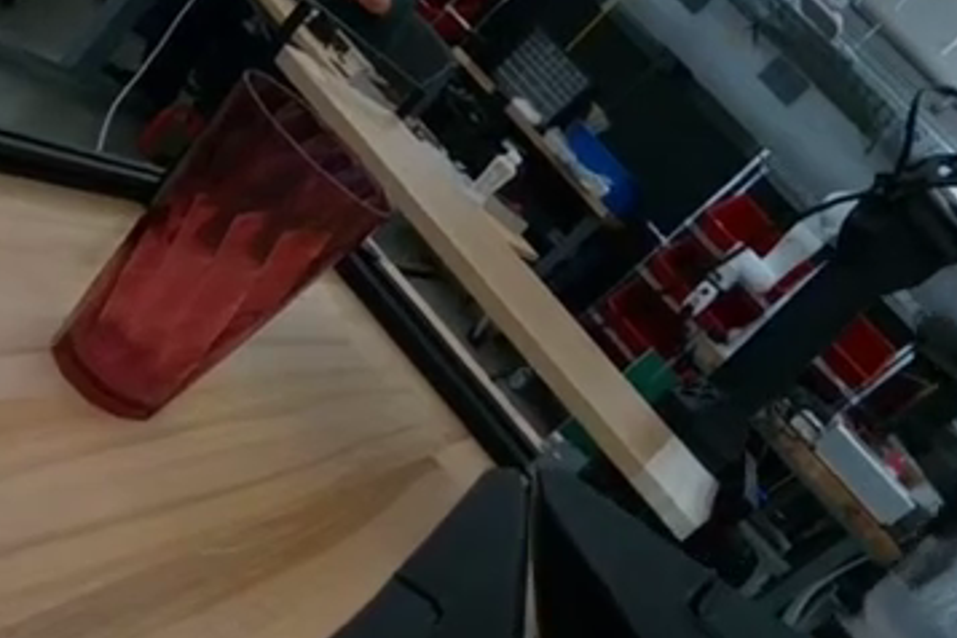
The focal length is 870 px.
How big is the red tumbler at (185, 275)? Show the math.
Actual size ≈ 17.0 cm
Edges: (75, 386), (327, 134)
Size in the image = sqrt((327 - 75)^2 + (386 - 134)^2) = 356 px
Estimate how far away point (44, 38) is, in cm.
327.4
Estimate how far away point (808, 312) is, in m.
0.709
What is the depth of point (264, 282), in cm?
39.2
